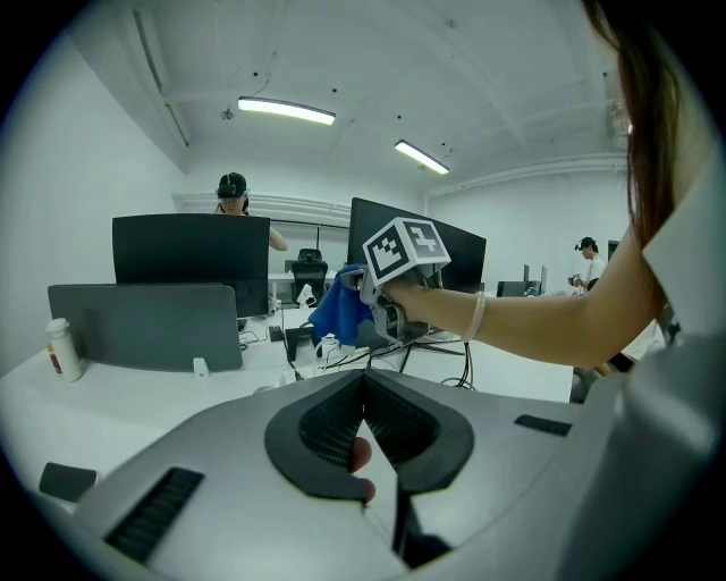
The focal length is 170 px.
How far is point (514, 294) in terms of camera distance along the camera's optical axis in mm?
1243

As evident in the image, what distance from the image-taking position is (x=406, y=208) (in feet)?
12.390

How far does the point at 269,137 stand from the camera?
7.274 ft

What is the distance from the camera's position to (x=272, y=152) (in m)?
2.384

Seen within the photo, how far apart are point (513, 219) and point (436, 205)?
178.7 centimetres

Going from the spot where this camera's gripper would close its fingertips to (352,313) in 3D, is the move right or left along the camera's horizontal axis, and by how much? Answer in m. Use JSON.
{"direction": "left", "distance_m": 0.026}

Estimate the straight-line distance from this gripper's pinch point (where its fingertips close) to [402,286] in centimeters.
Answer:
15.5

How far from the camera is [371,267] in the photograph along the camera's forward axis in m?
0.222

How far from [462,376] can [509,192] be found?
370.9cm

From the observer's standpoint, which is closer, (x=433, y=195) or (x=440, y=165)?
(x=440, y=165)

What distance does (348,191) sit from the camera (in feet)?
10.320

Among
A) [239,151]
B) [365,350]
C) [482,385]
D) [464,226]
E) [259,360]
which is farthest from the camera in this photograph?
[464,226]

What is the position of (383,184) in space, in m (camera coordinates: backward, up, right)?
(-3.434, 2.273, 0.492)

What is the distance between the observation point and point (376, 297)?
223 mm

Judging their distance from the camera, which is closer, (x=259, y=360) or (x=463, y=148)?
(x=259, y=360)

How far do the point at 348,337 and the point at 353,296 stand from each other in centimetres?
7.7

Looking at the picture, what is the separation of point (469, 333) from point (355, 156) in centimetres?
382.0

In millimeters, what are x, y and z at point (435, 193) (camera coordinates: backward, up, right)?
(-3605, 2237, 1747)

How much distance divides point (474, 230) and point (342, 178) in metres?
2.868

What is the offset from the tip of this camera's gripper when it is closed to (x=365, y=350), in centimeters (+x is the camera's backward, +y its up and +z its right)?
(-48.7, -17.4, 0.7)

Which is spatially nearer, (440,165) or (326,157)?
(440,165)

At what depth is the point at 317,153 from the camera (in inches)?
106.99

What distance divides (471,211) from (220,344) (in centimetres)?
413.9

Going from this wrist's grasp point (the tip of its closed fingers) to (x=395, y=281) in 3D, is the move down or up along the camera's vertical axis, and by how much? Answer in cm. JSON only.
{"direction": "up", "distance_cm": 6.1}

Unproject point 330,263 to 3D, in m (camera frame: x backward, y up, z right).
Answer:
(-3.715, 0.516, -0.684)

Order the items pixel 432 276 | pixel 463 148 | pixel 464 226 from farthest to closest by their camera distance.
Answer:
1. pixel 464 226
2. pixel 463 148
3. pixel 432 276

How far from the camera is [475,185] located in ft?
9.270
